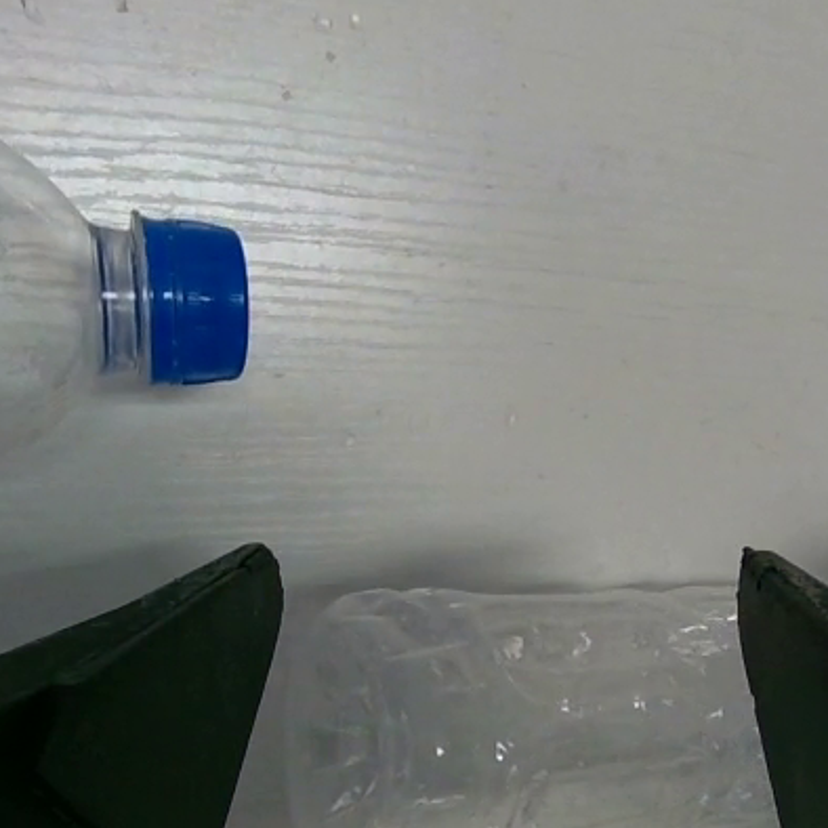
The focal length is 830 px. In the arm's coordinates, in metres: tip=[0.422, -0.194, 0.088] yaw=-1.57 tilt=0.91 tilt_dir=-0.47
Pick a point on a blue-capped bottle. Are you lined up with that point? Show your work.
Blue-capped bottle: pixel (19, 307)
Going straight down, the gripper lands at: (378, 517)
Gap right in the picture ≈ -0.075 m
Gap up in the picture ≈ 0.047 m
Picture right, in the arm's axes = (cos(yaw), sin(yaw)) = (cos(-1.57), sin(-1.57)) = (0.001, -1.000)
Picture up, in the arm's axes = (-sin(yaw), cos(yaw)) = (1.000, 0.001)
Move = gap right × picture right + gap up × picture up = -0.075 × (0.001, -1.000) + 0.047 × (1.000, 0.001) = (0.047, 0.075) m
Goal = tip + move = (0.422, -0.194) + (0.047, 0.075) = (0.469, -0.119) m
Length of the move = √(0.047² + 0.075²) = 0.089 m
Lined up (within 0.02 m)? 0.089 ≥ 0.02, so no
